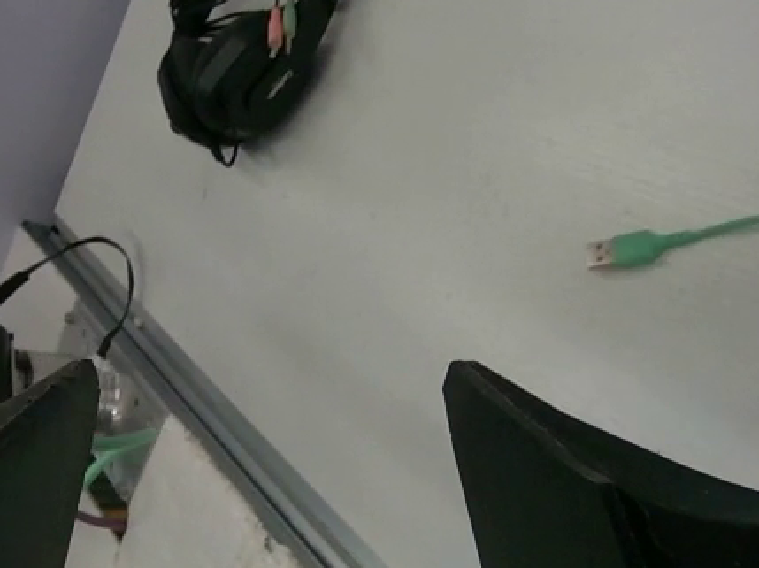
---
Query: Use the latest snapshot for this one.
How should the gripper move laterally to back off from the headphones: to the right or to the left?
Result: right
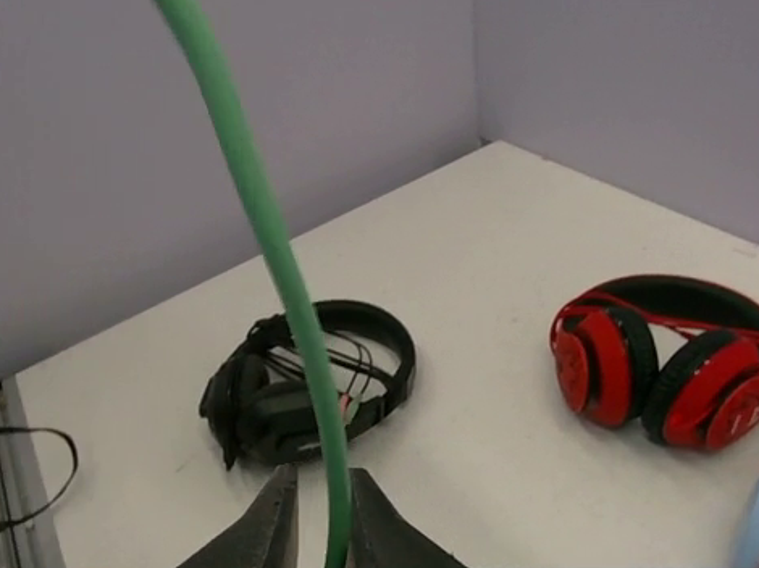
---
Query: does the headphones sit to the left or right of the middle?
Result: right
